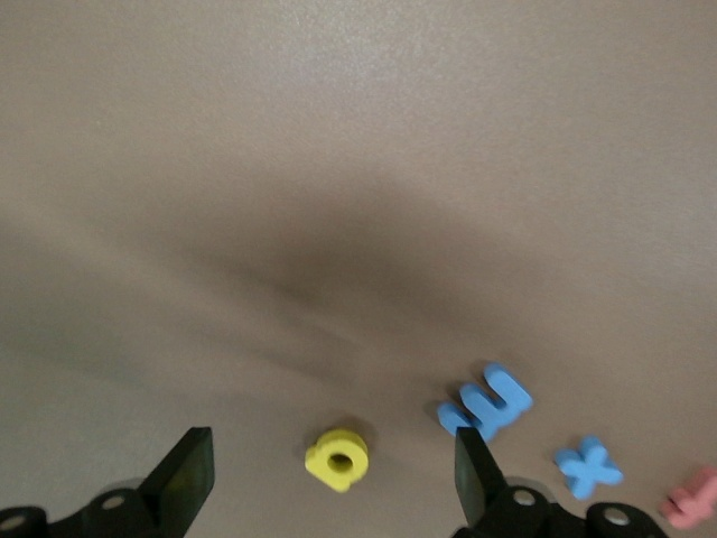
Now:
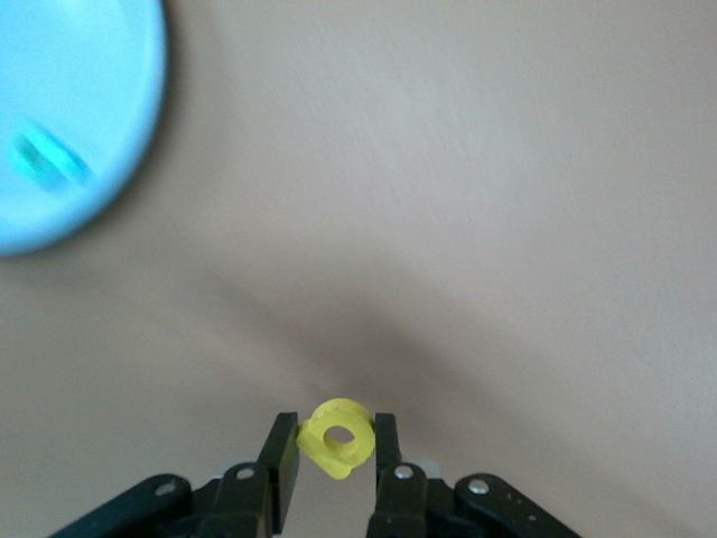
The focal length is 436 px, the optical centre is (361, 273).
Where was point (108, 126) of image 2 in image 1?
out of view
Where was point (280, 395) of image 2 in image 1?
[133, 218]
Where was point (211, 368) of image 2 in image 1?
[21, 191]
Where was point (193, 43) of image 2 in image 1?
out of view
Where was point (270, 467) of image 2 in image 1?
on the gripper
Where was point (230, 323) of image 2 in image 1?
[28, 114]
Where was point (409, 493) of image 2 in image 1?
on the gripper
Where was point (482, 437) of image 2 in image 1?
[424, 241]
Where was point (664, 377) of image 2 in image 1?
[668, 119]
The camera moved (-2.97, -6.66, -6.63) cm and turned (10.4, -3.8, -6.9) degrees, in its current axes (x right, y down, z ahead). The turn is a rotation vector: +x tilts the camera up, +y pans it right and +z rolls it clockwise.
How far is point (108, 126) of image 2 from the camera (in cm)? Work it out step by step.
Match in image 1: out of view, so can't triangulate
Depth ~ 21.6 cm
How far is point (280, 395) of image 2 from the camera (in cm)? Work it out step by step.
Match in image 1: (133, 218)
Lens distortion: small
Corrected for the turn = (133, 218) rotated by (-10.4, 3.8, 6.9) degrees = (174, 274)
Shift in y = 274 - 395 = -121 px
Pixels from centre = 274 - 273 = 1 px
Depth = (focal length * move down - pixels from centre * move ahead) / shift = (436 * (-6.66) - 1 * (-6.63)) / (-121) = (-2903.76 - (-6.63)) / (-121) = -2897.13 / (-121) = 23.9 cm
